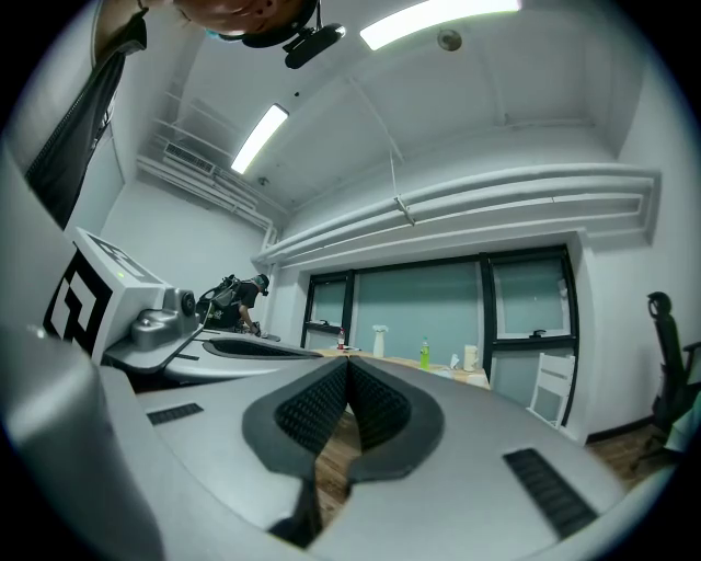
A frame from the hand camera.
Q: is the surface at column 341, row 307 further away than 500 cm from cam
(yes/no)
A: No
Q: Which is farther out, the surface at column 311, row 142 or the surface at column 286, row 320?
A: The surface at column 286, row 320
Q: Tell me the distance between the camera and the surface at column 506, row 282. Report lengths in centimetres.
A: ~126 cm
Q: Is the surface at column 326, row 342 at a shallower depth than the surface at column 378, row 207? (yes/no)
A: No
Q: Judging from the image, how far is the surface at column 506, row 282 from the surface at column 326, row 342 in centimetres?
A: ~238 cm
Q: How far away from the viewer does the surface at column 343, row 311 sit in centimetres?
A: ~227 cm
